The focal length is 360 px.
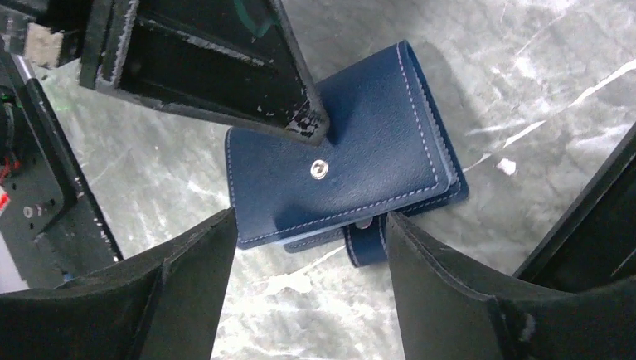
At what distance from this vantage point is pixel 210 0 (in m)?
0.112

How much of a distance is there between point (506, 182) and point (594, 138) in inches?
1.47

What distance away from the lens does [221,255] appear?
5.13 inches

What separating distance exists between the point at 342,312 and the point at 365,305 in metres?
0.014

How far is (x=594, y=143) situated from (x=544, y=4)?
0.201 ft

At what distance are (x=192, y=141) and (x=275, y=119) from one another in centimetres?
11.9

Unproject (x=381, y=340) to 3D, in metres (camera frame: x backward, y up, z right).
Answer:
(-0.191, -0.085, 0.033)

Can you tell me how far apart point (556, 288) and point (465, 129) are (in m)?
0.075

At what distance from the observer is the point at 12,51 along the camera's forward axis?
3.36 inches

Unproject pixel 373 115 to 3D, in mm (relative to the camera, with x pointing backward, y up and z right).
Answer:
(-151, 27, 23)

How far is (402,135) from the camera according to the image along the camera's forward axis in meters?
0.144

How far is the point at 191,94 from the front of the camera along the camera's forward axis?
0.400 feet

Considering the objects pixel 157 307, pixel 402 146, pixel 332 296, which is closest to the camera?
pixel 157 307

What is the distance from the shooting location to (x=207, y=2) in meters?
0.112

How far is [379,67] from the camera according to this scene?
153 millimetres

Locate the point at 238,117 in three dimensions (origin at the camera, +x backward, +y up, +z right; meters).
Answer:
(-0.130, 0.023, -0.029)

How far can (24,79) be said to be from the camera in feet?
1.022

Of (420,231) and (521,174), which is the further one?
(521,174)

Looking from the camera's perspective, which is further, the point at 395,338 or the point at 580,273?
the point at 395,338

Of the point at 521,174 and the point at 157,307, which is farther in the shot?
the point at 521,174

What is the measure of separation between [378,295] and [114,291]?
0.477 ft

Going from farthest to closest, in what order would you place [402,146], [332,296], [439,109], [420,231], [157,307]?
[332,296]
[439,109]
[402,146]
[420,231]
[157,307]

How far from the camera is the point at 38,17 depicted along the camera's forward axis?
0.085m
